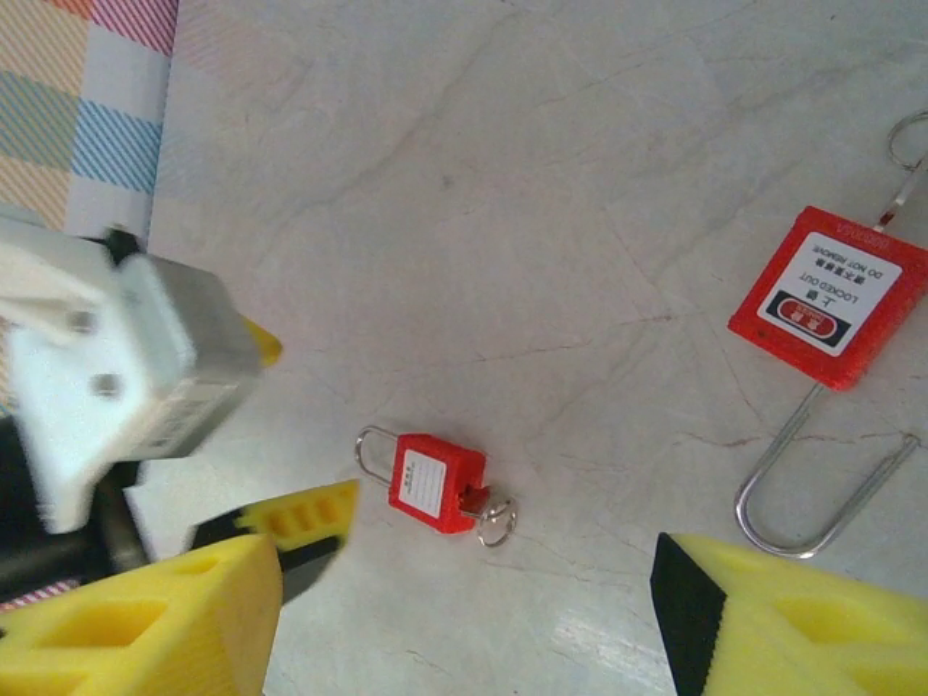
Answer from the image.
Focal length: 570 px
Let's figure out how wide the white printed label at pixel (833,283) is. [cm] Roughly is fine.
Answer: Close to 3 centimeters.
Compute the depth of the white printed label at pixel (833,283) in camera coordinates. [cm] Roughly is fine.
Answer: 17 centimeters or so.
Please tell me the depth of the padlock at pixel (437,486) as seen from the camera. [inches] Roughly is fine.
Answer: It's roughly 11 inches from the lens.
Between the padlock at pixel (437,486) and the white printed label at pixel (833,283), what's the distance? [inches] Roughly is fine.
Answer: About 7 inches.
